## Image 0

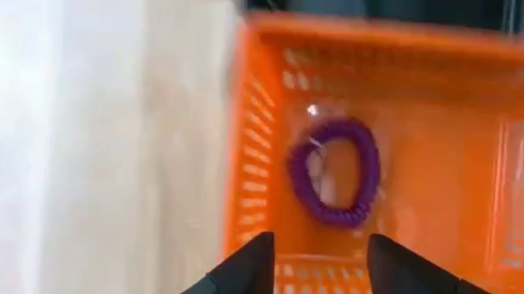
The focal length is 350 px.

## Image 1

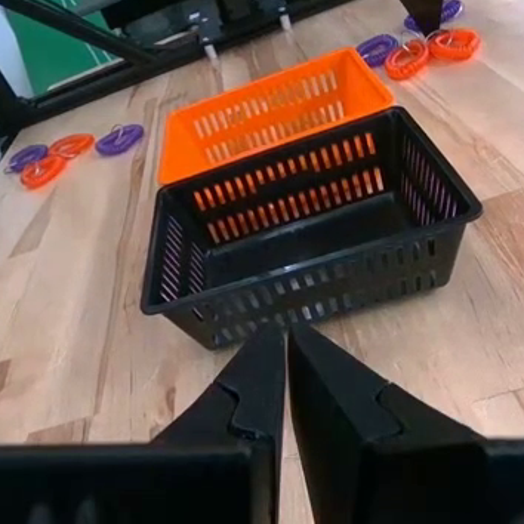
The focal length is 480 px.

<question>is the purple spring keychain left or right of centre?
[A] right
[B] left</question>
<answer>B</answer>
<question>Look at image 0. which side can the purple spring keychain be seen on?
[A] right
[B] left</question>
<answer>A</answer>
